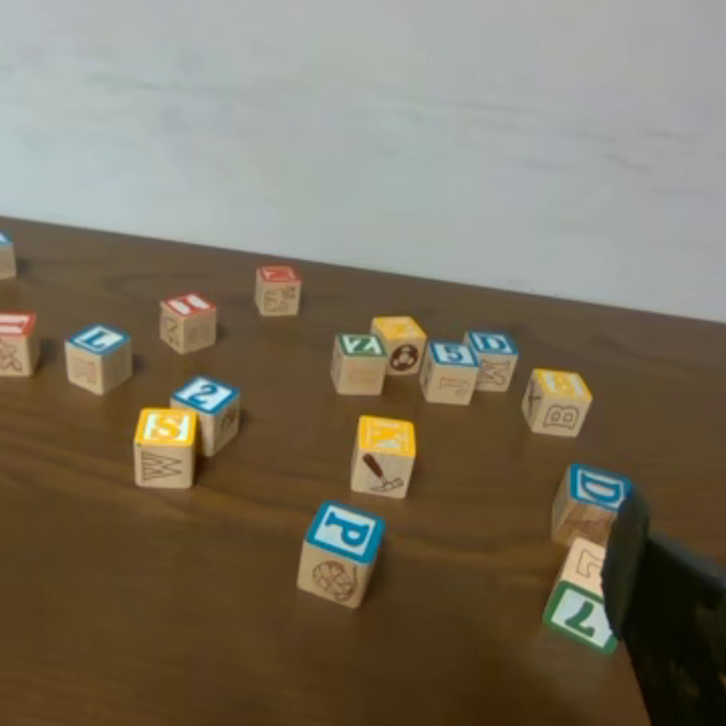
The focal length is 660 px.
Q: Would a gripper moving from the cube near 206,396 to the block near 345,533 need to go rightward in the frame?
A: Yes.
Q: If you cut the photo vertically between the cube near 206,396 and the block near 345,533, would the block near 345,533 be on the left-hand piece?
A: No.
